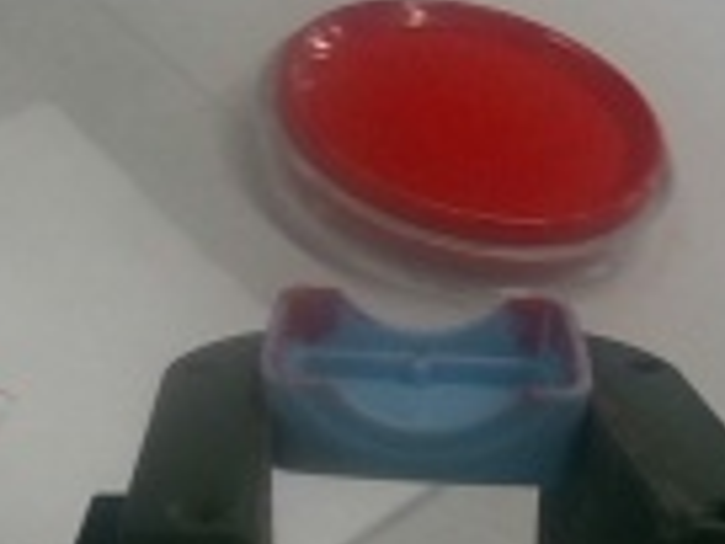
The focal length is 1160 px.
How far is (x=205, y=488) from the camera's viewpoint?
6.8 centimetres

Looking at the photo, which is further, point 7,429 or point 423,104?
point 423,104

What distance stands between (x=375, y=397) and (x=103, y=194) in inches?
5.39

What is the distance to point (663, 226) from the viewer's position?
0.233 meters

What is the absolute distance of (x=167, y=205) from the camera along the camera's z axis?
20.9 centimetres

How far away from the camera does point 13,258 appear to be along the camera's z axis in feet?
0.627

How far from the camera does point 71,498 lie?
15.8 centimetres

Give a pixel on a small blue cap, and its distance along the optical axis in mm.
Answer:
(418, 386), 82 mm

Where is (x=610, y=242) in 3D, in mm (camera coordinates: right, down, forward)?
(44, -5, 209)

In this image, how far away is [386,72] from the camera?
0.232 meters

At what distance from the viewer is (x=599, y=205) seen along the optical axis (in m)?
0.208

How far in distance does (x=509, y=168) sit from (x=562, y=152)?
0.043ft

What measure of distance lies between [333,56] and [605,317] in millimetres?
74

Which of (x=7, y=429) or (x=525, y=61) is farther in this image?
(x=525, y=61)

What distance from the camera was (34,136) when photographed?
0.216 m

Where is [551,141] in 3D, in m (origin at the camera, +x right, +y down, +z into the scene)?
(0.036, -0.024, 0.225)

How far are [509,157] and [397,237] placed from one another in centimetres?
3.2
